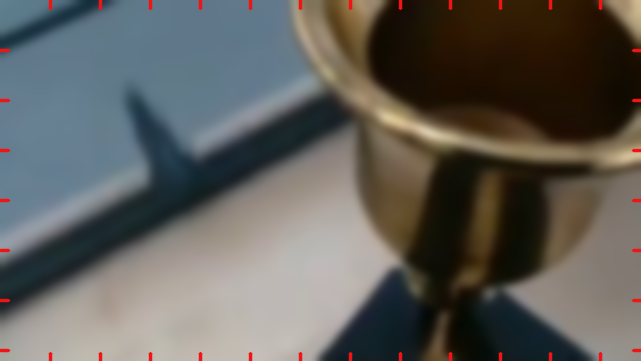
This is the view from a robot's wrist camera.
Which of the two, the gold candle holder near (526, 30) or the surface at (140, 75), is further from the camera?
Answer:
the surface at (140, 75)
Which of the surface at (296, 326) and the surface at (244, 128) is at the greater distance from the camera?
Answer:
the surface at (244, 128)
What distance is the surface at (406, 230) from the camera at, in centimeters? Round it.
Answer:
8 centimetres
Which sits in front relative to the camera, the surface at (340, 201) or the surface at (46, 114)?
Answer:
the surface at (340, 201)
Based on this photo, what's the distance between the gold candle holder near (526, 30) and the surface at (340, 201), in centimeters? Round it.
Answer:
27 centimetres
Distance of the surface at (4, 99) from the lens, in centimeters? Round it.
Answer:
162 centimetres
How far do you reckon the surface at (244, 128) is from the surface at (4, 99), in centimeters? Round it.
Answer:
145 centimetres
